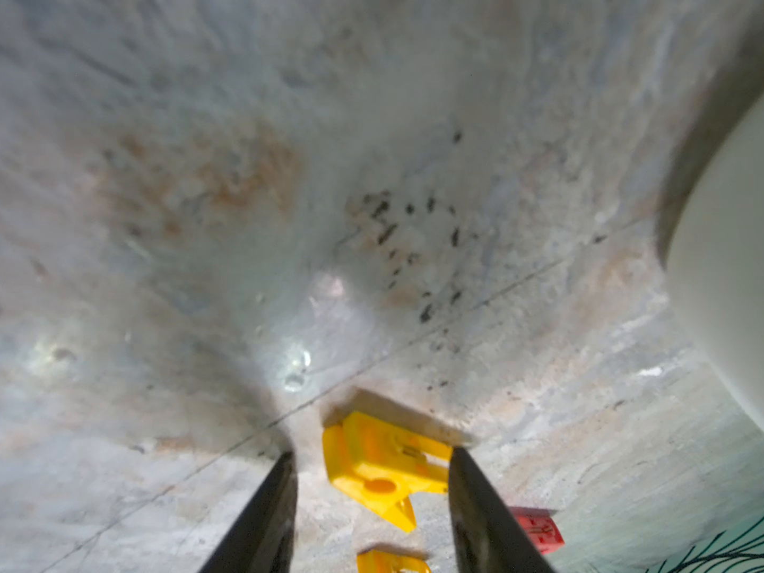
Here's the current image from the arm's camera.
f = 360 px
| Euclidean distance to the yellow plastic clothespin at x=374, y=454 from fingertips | 0.5in. |
